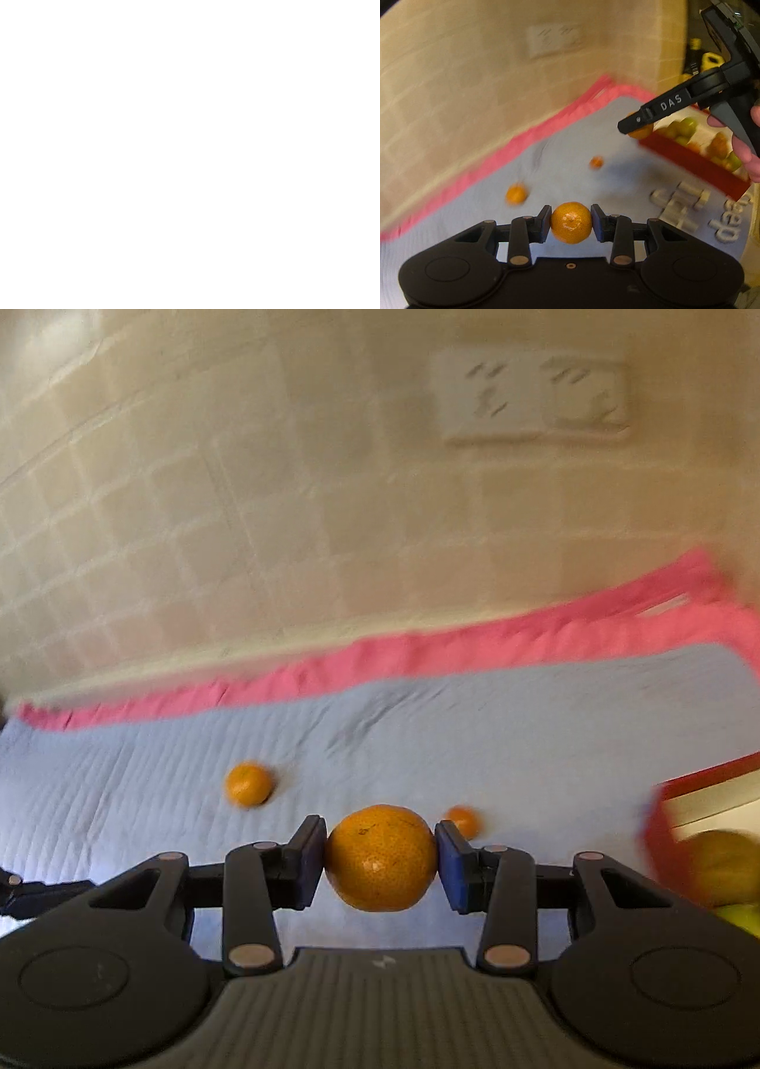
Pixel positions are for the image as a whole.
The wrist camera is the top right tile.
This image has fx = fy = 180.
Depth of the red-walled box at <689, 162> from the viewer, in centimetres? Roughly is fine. About 33 centimeters.
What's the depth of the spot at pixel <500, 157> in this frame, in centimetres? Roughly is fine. About 43 centimeters.
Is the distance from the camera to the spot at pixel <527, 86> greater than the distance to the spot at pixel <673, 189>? Yes.
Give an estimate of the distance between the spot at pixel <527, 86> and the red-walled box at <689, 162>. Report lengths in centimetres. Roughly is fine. About 44 centimeters.
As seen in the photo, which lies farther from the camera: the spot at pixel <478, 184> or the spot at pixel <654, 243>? The spot at pixel <478, 184>.
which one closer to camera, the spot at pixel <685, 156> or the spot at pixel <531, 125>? The spot at pixel <685, 156>.
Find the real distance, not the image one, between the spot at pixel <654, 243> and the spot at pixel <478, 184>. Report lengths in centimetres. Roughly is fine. About 40 centimeters.
